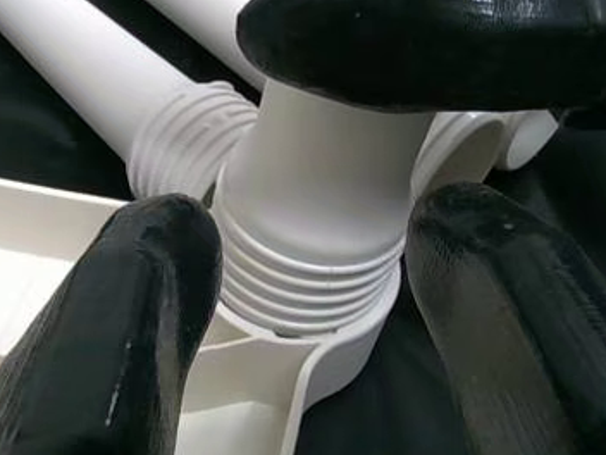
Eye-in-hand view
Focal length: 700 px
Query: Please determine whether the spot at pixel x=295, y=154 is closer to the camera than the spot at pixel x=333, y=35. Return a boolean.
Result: False
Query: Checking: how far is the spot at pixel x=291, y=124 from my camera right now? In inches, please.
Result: Around 6.3 inches
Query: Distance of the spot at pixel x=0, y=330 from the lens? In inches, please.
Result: Around 8.3 inches
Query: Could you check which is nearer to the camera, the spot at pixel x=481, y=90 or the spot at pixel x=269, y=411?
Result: The spot at pixel x=481, y=90
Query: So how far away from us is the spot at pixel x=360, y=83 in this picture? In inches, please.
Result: Around 4.4 inches
